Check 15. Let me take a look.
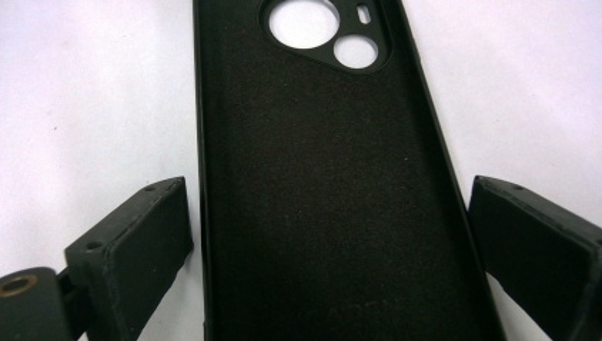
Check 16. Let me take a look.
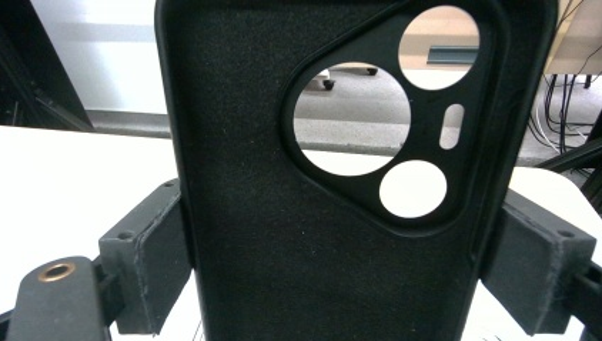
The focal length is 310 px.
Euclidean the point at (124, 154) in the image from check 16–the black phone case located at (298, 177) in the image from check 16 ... 330 mm
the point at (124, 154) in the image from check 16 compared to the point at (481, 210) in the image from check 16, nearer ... the point at (481, 210) in the image from check 16
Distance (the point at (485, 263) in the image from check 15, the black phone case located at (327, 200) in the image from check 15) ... 45 mm
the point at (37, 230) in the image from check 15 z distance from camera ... 98 mm
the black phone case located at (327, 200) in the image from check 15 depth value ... 89 mm
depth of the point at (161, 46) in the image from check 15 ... 124 mm
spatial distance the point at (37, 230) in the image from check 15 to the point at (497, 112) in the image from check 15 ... 162 mm
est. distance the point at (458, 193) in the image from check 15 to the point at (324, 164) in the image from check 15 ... 40 mm
